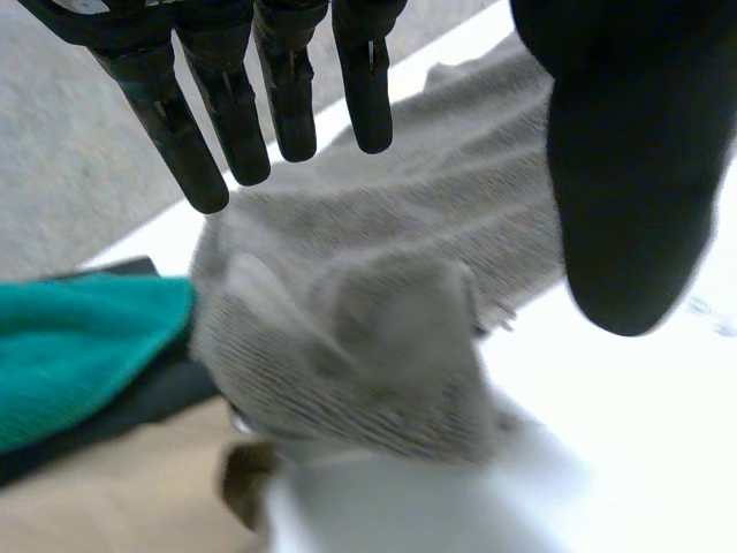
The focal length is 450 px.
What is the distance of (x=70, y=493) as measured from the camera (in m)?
0.164

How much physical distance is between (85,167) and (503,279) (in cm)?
61.3

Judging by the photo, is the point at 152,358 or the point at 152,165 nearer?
the point at 152,358

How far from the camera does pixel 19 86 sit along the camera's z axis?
55.2 centimetres

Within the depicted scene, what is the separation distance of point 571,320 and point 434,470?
9.2cm

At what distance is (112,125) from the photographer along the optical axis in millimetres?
612

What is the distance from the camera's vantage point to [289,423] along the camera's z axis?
0.193 meters

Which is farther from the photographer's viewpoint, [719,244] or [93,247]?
[93,247]

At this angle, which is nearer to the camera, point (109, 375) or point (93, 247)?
point (109, 375)

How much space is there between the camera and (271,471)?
18.5 centimetres

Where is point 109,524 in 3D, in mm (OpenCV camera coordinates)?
(-88, 83, 152)

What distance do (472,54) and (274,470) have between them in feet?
1.933

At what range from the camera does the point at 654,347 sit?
181mm

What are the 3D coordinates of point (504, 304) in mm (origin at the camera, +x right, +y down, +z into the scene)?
(66, 12, 221)

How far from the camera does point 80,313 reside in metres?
0.256

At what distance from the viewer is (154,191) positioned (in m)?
0.663

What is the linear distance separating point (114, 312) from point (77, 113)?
0.464m
